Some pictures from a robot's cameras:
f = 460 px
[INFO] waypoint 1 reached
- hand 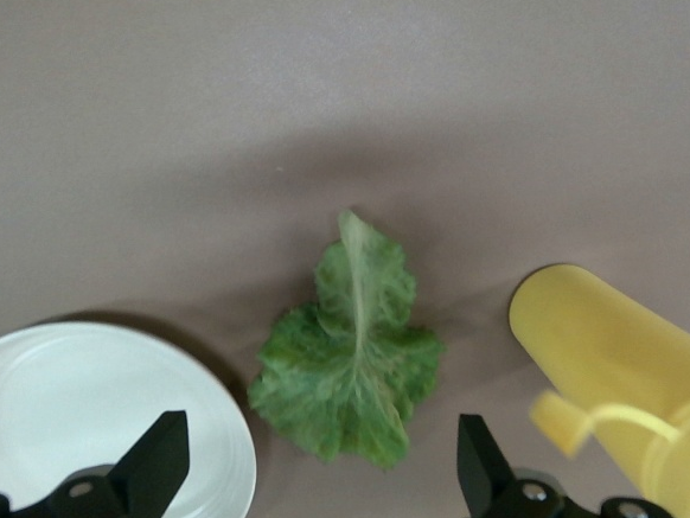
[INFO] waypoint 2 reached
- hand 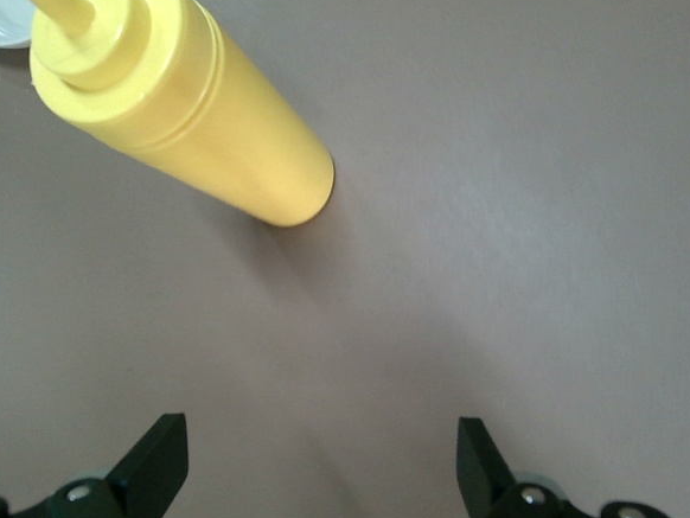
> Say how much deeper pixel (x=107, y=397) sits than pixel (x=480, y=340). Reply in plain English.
The offset in depth of pixel (x=107, y=397) relative to pixel (x=480, y=340) is 6.5 cm.
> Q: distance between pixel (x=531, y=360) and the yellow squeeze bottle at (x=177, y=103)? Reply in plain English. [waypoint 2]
The straight-line distance between pixel (x=531, y=360) and the yellow squeeze bottle at (x=177, y=103) is 22.0 cm.
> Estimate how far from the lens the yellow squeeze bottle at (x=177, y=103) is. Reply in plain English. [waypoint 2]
The distance between the camera and the yellow squeeze bottle at (x=177, y=103) comes out to 15.6 cm.
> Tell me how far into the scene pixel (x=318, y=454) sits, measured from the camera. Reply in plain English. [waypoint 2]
Measured from the camera, pixel (x=318, y=454) is 28.3 cm away.
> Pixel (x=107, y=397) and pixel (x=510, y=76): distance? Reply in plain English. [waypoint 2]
The straight-line distance between pixel (x=107, y=397) and pixel (x=510, y=76) is 34.7 cm.
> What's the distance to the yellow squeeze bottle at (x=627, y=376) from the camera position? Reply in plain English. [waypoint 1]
The estimated depth of the yellow squeeze bottle at (x=627, y=376) from the camera is 18.5 cm.
